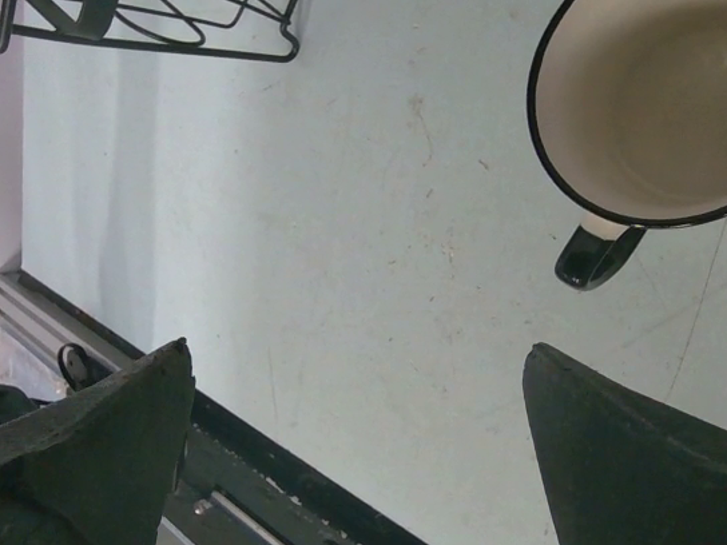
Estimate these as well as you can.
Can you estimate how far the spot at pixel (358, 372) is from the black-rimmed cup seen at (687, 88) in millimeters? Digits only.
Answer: 248
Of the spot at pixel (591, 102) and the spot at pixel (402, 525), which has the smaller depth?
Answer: spot at pixel (591, 102)
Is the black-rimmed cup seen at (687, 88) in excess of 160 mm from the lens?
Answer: Yes.
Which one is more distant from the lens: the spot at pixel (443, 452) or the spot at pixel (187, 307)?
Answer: spot at pixel (187, 307)
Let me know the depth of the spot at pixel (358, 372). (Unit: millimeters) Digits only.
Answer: 388
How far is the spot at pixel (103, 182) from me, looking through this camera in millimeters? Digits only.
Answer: 549
